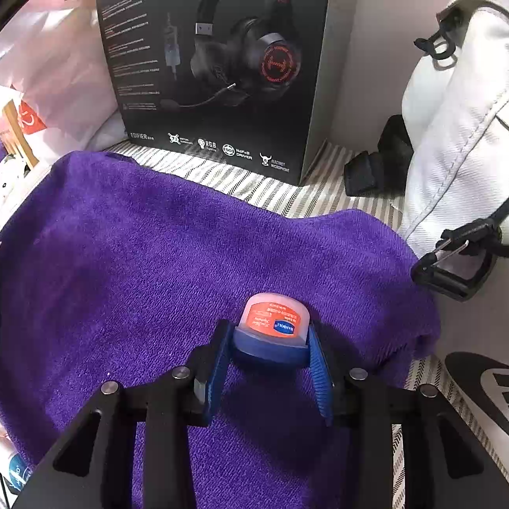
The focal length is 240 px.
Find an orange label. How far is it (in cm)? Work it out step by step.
Location: (272, 318)
Edge pixels: (249, 311), (297, 327)
Size in the image = sqrt((297 - 249)^2 + (327 - 311)^2) = 51 px
True size ≈ 2.4 cm
Distance from the camera = focal length * true size / size in the image = 240 * 2.4 / 51 = 11.3 cm
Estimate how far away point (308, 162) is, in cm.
18.1
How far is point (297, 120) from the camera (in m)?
0.139
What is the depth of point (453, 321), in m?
0.087
